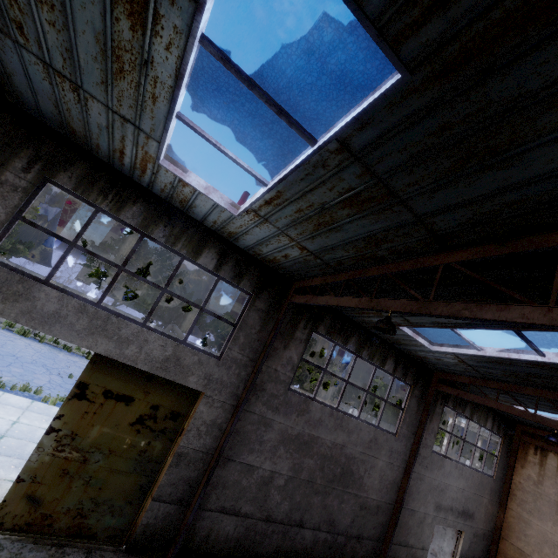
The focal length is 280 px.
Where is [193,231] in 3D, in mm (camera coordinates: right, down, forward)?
(-2293, -1282, 7527)

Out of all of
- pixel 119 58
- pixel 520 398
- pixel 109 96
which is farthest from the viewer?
pixel 520 398

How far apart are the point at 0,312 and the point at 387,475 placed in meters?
12.9

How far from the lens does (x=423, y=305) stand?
4691 millimetres

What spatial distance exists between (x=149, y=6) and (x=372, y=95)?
2659 mm

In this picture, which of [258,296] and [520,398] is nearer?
[258,296]

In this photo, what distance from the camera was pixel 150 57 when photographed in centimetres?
366

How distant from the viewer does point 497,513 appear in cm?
1410

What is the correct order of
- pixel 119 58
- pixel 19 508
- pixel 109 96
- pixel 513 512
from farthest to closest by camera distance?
pixel 513 512
pixel 19 508
pixel 109 96
pixel 119 58

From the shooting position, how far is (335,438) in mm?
9531

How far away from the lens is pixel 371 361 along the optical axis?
10.4 metres

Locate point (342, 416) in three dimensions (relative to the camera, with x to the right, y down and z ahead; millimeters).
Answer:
(2197, 4772, 9695)

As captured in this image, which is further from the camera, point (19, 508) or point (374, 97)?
point (19, 508)

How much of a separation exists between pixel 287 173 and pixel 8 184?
19.4 feet

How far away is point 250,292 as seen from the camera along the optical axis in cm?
823

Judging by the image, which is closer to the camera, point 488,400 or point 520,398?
point 488,400

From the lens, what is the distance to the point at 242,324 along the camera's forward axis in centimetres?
810

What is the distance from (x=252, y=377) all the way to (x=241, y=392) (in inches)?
20.9

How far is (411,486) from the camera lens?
1123 cm

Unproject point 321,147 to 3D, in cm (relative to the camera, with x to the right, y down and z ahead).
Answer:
(58, -181, 385)

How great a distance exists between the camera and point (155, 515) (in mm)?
6922

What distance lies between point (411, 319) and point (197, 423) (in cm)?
659

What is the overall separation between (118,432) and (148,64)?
25.0 ft
